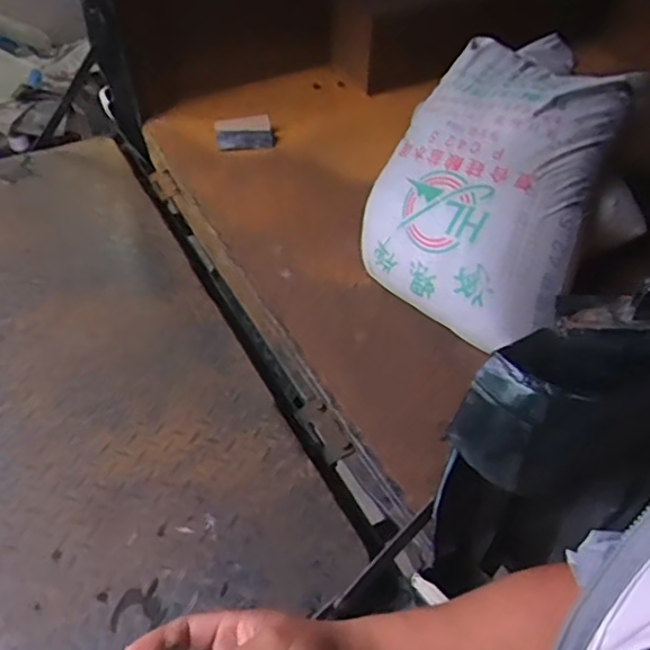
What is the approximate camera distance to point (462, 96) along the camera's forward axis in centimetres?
130.8

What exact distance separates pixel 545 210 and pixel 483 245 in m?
0.123

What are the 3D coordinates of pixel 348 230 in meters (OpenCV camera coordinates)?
(0.055, -0.219, 1.468)

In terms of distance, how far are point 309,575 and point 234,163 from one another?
1099 millimetres

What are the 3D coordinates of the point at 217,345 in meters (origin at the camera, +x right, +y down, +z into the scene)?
(-0.191, 0.036, 1.140)

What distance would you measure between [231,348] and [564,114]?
746 mm

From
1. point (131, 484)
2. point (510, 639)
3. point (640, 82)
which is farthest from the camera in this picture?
point (640, 82)

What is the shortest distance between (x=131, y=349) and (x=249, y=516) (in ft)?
1.352

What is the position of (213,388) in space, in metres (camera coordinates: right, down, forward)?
(-0.188, 0.106, 1.072)

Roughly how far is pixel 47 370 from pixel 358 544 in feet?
2.020

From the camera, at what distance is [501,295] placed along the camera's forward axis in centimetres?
107.7

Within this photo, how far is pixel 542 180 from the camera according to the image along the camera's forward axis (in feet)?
3.606

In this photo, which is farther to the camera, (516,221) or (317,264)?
(317,264)

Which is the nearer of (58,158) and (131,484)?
(131,484)

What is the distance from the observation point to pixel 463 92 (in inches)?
52.08

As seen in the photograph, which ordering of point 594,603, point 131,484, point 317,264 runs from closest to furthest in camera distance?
point 594,603
point 131,484
point 317,264

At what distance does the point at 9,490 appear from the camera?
0.904 m

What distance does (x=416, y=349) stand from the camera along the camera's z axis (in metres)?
1.162

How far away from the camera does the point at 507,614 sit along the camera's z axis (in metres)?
0.441

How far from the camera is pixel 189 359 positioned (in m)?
1.122

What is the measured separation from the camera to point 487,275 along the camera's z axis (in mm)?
1076

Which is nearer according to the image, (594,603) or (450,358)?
(594,603)

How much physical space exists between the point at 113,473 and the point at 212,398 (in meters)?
0.196
